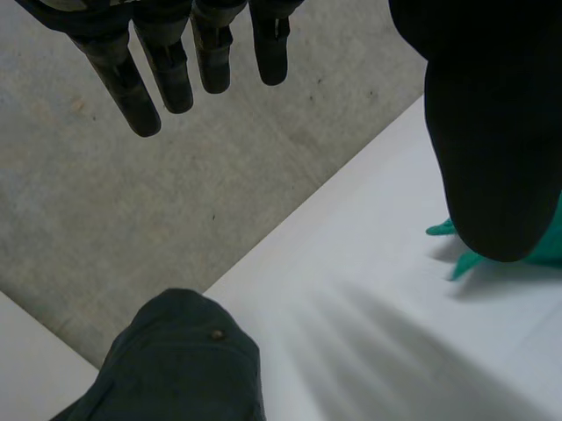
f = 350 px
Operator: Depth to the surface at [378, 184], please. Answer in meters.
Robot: 0.510
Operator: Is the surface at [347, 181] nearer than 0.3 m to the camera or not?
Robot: no
